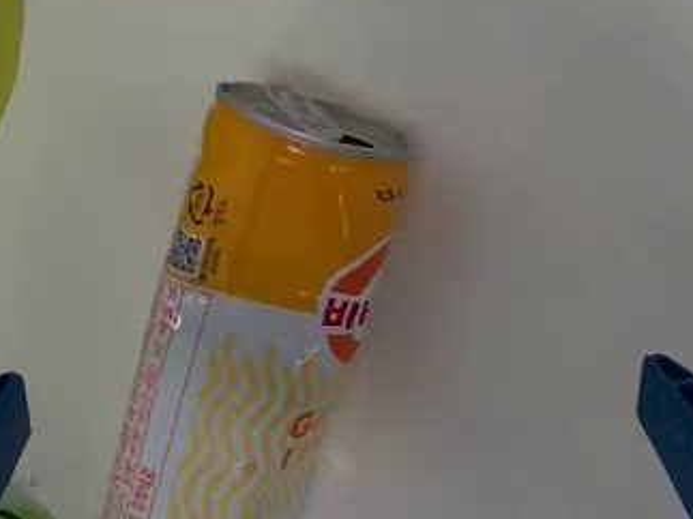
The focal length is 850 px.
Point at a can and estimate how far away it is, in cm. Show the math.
Pixel: (254, 357)
Edges: (149, 319), (346, 377)
Size in the image = √((346 − 149)² + (377 − 319)²) = 205 px
True size ≈ 5.2 cm
Distance from the camera = focal length × true size ÷ size in the image = 850 × 5.2 ÷ 205 = 21.6 cm
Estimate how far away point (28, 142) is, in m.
0.311
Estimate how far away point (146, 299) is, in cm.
28.1
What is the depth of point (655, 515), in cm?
19.6
